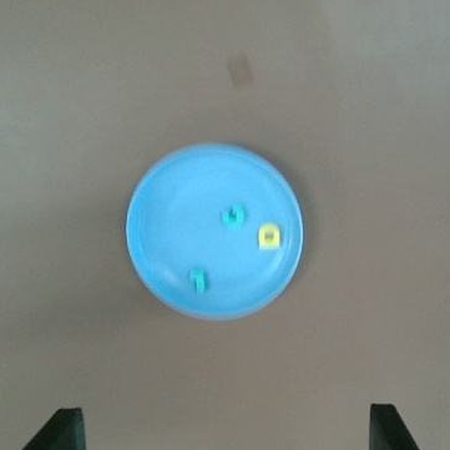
The side of the gripper that the blue plate near (170, 198) is on is the left.
The blue plate near (170, 198) lies at roughly 0.550 metres from the camera.
Measured in the wrist cam image, the blue plate near (170, 198)'s vertical distance from the end effector's aim line is 0.069 metres up.
